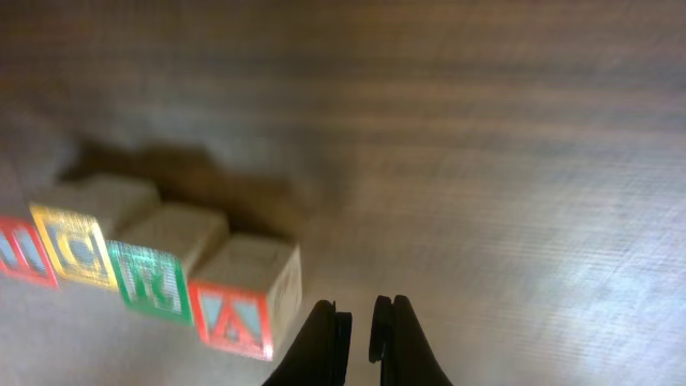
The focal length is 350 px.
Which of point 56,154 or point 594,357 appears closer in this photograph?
point 594,357

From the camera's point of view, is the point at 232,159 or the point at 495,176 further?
the point at 232,159

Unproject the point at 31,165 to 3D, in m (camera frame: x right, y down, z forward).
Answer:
(-0.137, -0.012, 0.153)

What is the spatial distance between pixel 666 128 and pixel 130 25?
160mm

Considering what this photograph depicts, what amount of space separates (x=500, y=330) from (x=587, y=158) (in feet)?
0.233

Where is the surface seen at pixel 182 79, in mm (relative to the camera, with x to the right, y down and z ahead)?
(-53, -38, 117)

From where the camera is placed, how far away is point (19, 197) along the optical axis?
0.164 m

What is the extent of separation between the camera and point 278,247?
0.134m

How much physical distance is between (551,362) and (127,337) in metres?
0.212

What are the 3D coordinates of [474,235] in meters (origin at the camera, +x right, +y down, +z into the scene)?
(0.045, 0.015, 0.116)

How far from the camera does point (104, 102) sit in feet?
0.421

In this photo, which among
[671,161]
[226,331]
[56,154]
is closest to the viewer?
[671,161]

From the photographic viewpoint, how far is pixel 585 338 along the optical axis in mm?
123

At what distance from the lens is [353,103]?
0.106m

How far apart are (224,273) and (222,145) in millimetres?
45

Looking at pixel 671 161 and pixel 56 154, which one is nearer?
pixel 671 161

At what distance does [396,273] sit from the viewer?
13.0cm

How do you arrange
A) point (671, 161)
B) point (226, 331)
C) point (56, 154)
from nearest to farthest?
point (671, 161), point (226, 331), point (56, 154)

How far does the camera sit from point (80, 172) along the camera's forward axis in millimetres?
147

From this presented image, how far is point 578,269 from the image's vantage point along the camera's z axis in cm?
11.2

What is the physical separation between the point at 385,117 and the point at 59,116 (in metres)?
0.129

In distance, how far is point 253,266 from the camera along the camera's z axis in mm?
122

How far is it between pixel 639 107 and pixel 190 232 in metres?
0.141
